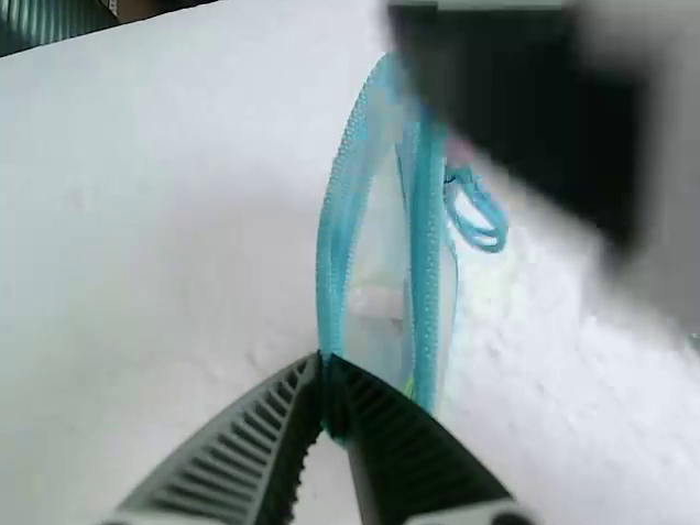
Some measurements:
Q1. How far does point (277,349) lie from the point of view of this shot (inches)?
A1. 12.6 in

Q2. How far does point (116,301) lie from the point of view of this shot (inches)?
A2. 13.4 in

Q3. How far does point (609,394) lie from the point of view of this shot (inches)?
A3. 11.3 in

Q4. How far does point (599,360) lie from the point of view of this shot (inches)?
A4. 11.5 in

